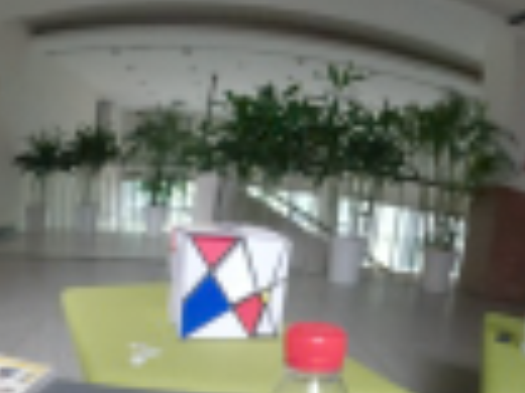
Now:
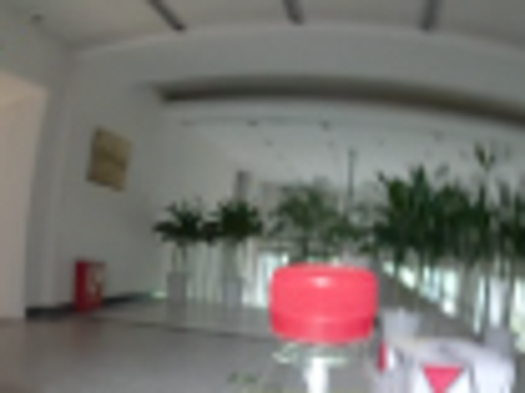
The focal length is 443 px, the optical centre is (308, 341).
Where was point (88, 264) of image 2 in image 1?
out of view
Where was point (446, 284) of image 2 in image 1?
[294, 198]
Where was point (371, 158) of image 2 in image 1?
[229, 81]
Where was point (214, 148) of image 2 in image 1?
[76, 77]
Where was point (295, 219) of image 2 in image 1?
[149, 142]
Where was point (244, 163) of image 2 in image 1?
[106, 92]
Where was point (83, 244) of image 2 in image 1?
out of view
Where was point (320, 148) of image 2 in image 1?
[181, 72]
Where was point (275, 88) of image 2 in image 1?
[139, 15]
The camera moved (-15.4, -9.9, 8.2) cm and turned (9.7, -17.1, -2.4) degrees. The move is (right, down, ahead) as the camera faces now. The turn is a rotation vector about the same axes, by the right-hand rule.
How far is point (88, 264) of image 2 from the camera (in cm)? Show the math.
In image 1: out of view, so can't triangulate
Depth ≈ 460.2 cm
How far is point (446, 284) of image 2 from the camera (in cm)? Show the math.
In image 1: (294, 198)
Lens distortion: too large to triangulate
Depth ≈ 483.1 cm
